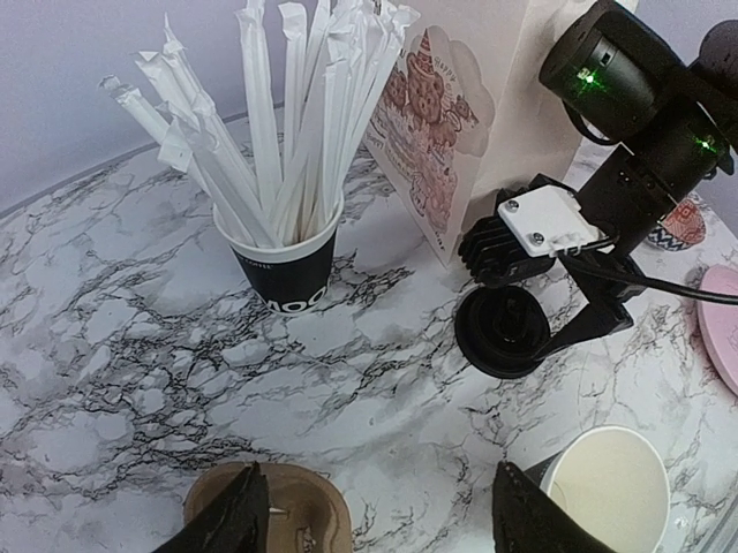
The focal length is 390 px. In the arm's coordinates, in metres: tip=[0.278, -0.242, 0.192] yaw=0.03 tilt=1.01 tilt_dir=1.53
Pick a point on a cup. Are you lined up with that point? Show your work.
Cup: at (608, 483)
Going straight down, the gripper lands at: (355, 501)
Error right in the picture ≈ 0.151 m
Error up in the picture ≈ -0.008 m (measured parallel to the ground, though from here the point appears above the landing spot)
Picture right, in the arm's axes = (cos(yaw), sin(yaw)) = (cos(0.03), sin(0.03)) = (1.000, 0.030)
Picture up, in the arm's axes = (-sin(yaw), cos(yaw)) = (-0.030, 1.000)
Move = error right * picture right + error up * picture up = 0.151 * (1.000, 0.030) + (-0.008) * (-0.030, 1.000) = (0.151, -0.003) m
Goal = tip + move = (0.278, -0.242) + (0.151, -0.003) = (0.429, -0.245) m
Distance to move = sqrt(0.151^2 + (-0.003)^2) = 0.151 m
Lined up (within 0.02 m)? 0.151 >= 0.02, so no
